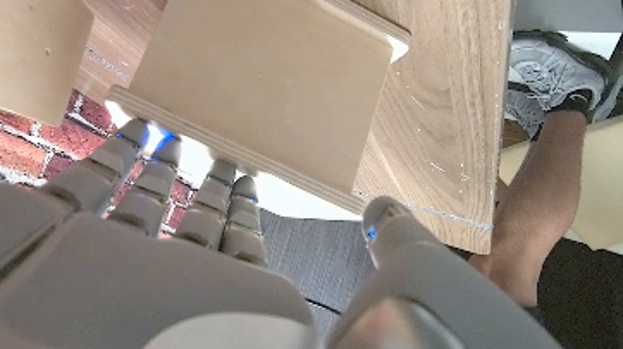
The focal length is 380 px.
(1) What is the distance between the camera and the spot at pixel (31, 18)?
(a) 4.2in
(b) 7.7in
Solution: (b) 7.7in
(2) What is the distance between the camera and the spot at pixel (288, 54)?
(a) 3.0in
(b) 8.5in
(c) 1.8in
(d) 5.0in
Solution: (b) 8.5in
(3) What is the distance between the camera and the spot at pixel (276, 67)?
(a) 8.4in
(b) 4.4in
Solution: (a) 8.4in
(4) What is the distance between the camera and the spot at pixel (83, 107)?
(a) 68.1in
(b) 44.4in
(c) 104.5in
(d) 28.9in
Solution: (d) 28.9in
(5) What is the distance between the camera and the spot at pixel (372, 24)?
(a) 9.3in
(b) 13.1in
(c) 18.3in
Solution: (a) 9.3in
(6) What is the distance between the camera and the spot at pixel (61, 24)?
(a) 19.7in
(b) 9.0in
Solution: (b) 9.0in
